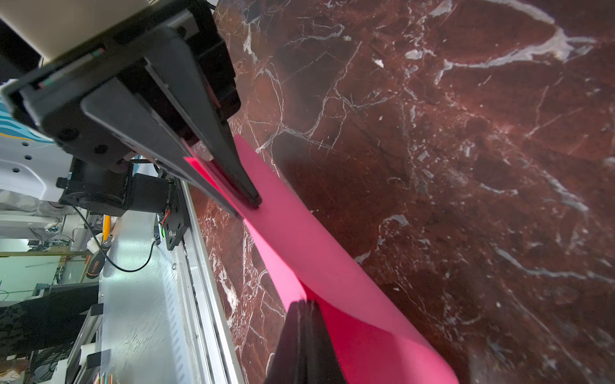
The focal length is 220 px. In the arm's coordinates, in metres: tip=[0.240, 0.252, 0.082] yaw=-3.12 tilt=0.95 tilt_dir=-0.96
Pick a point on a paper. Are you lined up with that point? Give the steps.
Paper: at (315, 255)
Spot straight below the gripper: (369, 291)
Offset right in the image ≈ -0.002 m
Offset up in the image ≈ 0.023 m
Image right, in the arm's axes = (cos(yaw), sin(yaw)) = (cos(-3.12), sin(-3.12)) = (-1.000, -0.022)
Image up, in the arm's axes = (-sin(yaw), cos(yaw)) = (0.022, -1.000)
Move = offset right · image right + offset up · image up = -0.002 · (-1.000, -0.022) + 0.023 · (0.022, -1.000) = (0.003, -0.023) m
Goal = tip + move = (0.240, 0.252) + (0.003, -0.023) = (0.243, 0.229) m
Length of the move = √(0.003² + (-0.023)²) = 0.023 m
Lined up (within 0.02 m)? 0.023 ≥ 0.02, so no
